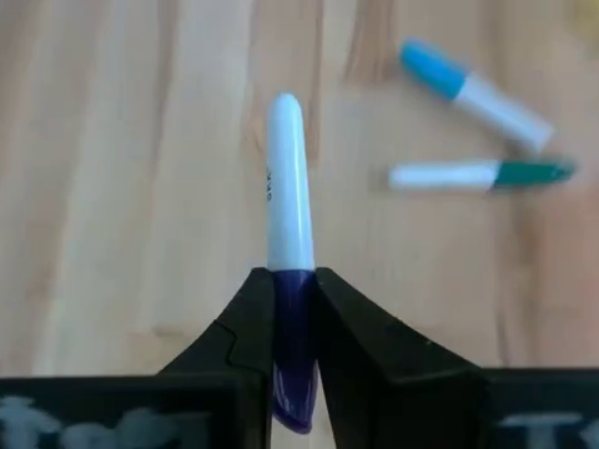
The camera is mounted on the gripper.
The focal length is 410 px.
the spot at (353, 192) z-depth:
21.5 cm
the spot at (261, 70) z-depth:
23.3 cm
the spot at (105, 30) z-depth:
23.8 cm
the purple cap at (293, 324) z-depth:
9.4 cm
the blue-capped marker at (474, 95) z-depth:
22.5 cm
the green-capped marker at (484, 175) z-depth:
21.0 cm
